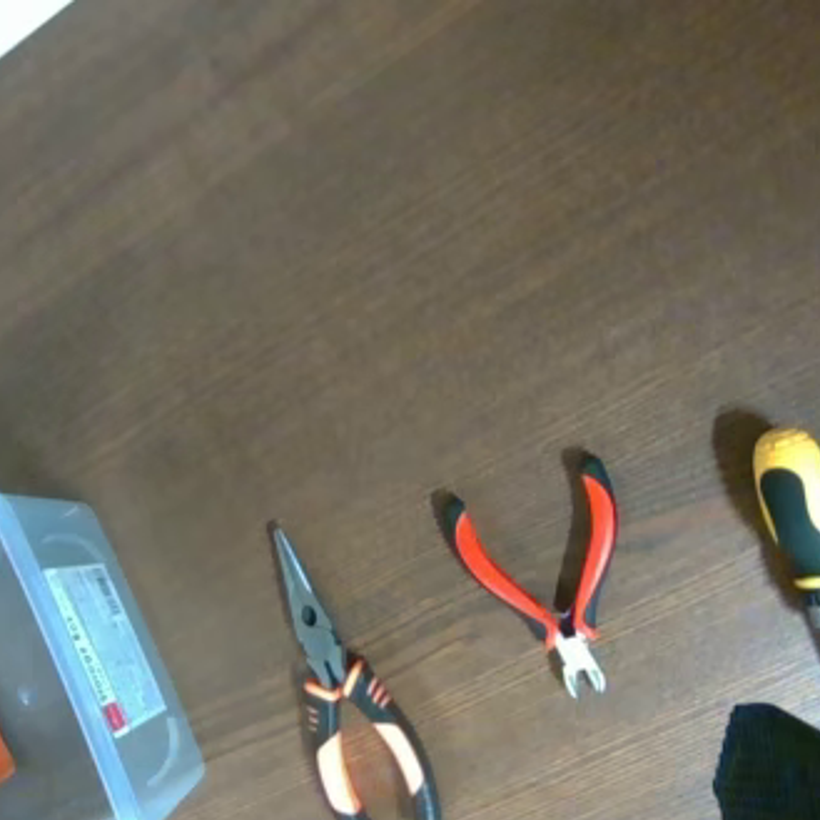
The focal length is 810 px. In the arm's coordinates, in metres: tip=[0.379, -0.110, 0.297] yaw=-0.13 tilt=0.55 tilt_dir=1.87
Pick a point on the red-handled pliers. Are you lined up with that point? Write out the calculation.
Red-handled pliers: pixel (567, 631)
Going straight down, the gripper lands at: (488, 563)
Offset right in the picture ≈ 0.035 m
Offset up in the picture ≈ -0.031 m
Picture right, in the arm's axes = (cos(yaw), sin(yaw)) = (cos(-0.13), sin(-0.13)) = (0.992, -0.130)
Picture up, in the arm's axes = (-sin(yaw), cos(yaw)) = (0.130, 0.992)
Move = offset right × picture right + offset up × picture up = 0.035 × (0.992, -0.130) + (-0.031) × (0.130, 0.992) = (0.031, -0.035) m
New position = tip + move = (0.379, -0.110) + (0.031, -0.035) = (0.410, -0.145) m
Distance to move = √(0.031² + (-0.035)²) = 0.047 m
Lined up (within 0.02 m)? 0.047 ≥ 0.02, so no
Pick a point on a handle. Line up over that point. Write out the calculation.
Handle: pixel (798, 494)
Going straight down, the gripper lands at: (488, 563)
Offset right in the picture ≈ 0.128 m
Offset up in the picture ≈ 0.033 m
Picture right, in the arm's axes = (cos(yaw), sin(yaw)) = (cos(-0.13), sin(-0.13)) = (0.992, -0.130)
Picture up, in the arm's axes = (-sin(yaw), cos(yaw)) = (0.130, 0.992)
Move = offset right × picture right + offset up × picture up = 0.128 × (0.992, -0.130) + 0.033 × (0.130, 0.992) = (0.131, 0.016) m
New position = tip + move = (0.379, -0.110) + (0.131, 0.016) = (0.510, -0.094) m
Distance to move = √(0.131² + 0.016²) = 0.132 m
Lined up already (within 0.02 m)? 0.132 ≥ 0.02, so no
